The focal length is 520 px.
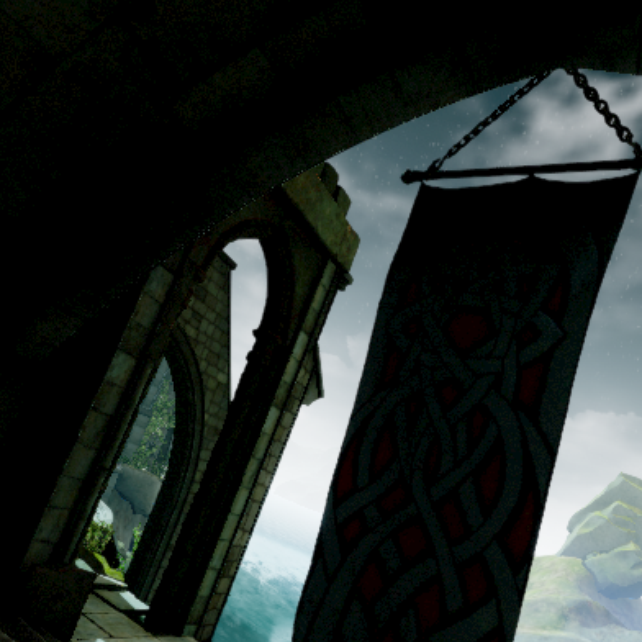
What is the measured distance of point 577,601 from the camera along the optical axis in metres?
49.0

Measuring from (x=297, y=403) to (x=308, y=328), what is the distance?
4.74ft

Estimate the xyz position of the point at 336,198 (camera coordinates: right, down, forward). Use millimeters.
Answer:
(238, -2070, 9740)

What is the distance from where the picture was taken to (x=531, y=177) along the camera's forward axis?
14.0 ft

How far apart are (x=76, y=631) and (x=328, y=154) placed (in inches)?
269

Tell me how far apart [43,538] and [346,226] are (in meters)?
7.14

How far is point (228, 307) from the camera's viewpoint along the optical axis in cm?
1366

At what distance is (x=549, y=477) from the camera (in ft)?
10.8

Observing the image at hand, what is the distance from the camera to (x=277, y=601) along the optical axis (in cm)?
6717

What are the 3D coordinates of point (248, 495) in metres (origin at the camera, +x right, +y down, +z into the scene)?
(-1.29, 3.09, 8.81)

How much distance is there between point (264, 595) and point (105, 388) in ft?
237

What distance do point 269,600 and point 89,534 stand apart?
214ft

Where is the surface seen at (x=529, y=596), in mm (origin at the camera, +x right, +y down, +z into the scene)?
(24053, 31957, 57867)

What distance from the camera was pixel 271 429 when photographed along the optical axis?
9131mm

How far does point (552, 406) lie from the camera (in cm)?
337

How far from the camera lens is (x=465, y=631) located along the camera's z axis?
3.32m

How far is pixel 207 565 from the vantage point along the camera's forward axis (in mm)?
8075
